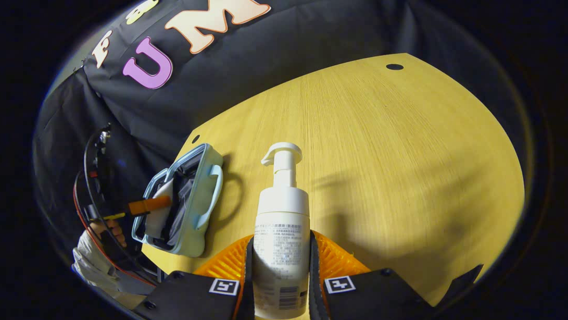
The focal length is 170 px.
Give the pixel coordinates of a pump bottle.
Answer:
(281, 225)

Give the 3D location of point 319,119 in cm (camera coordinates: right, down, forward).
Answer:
(8.1, -10.4, 36.4)

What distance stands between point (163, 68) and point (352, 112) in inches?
31.59

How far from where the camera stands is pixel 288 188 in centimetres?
13.2

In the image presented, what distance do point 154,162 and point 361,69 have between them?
1.34 metres

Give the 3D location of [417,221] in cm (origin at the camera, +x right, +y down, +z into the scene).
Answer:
(17.2, 8.6, 15.0)

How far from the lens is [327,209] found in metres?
0.23

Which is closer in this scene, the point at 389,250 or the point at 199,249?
the point at 389,250

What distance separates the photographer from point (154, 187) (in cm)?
54.9

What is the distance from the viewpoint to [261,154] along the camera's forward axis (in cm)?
38.8

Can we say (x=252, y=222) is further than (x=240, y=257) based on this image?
Yes

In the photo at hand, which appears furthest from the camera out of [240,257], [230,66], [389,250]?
[230,66]

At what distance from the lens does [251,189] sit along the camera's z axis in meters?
0.33

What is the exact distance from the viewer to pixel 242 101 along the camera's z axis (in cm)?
70.6

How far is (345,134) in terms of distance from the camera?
30.1 cm

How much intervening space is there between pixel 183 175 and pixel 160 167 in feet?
2.48

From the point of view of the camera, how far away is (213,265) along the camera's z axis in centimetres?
8.0

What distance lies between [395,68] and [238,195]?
1.953 feet
